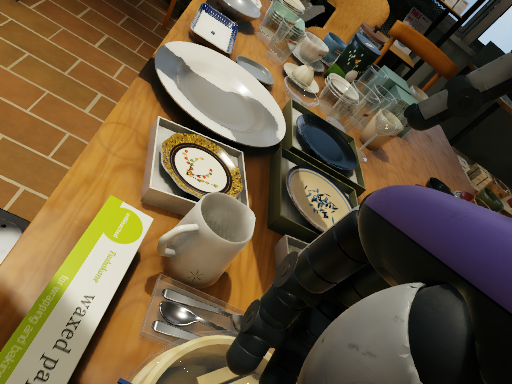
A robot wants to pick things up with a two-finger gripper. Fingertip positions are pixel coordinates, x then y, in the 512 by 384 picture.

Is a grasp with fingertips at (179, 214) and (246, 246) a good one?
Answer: Yes

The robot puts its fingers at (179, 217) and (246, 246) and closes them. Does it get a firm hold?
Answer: Yes

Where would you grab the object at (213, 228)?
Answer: [[181, 210], [241, 261]]

